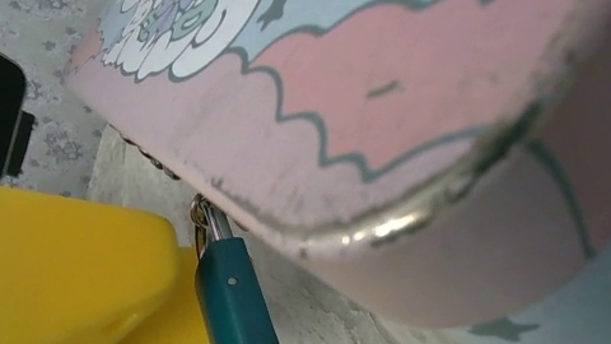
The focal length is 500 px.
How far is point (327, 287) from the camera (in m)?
0.195
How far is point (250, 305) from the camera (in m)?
0.094
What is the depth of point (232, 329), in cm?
9.1
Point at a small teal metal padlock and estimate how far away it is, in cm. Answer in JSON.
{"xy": [236, 314], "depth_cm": 9.2}
